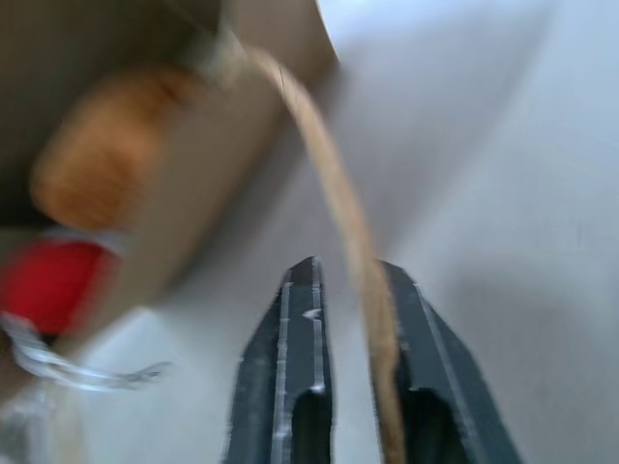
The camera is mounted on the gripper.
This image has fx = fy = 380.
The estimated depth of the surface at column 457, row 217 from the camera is 5 inches.
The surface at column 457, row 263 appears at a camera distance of 5 inches.
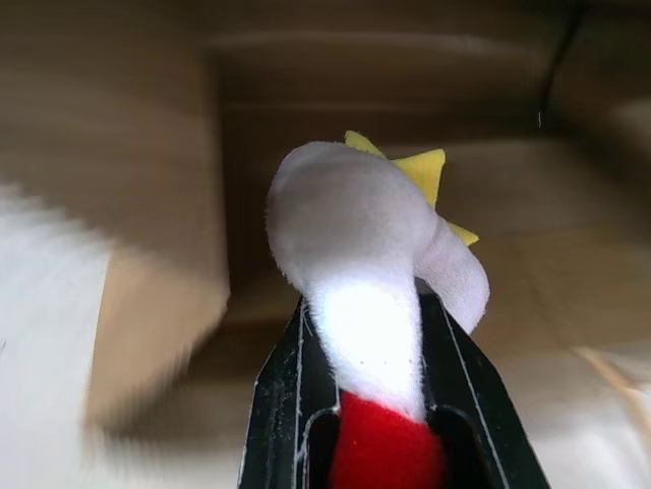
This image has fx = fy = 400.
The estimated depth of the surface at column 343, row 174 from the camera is 3 inches.
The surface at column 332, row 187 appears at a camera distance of 3 inches.
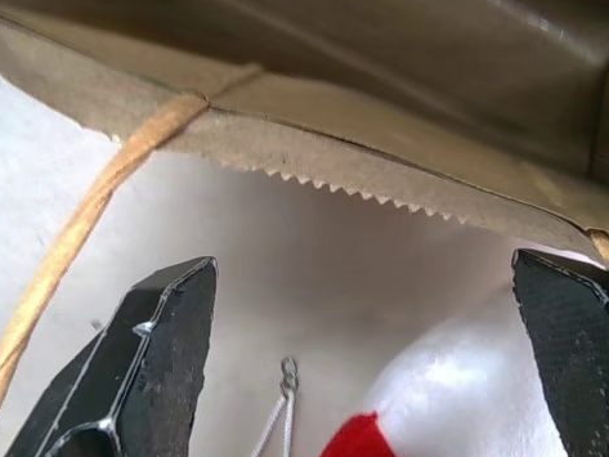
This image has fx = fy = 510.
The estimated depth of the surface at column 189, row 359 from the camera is 3 inches.
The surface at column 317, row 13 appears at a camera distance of 8 inches.
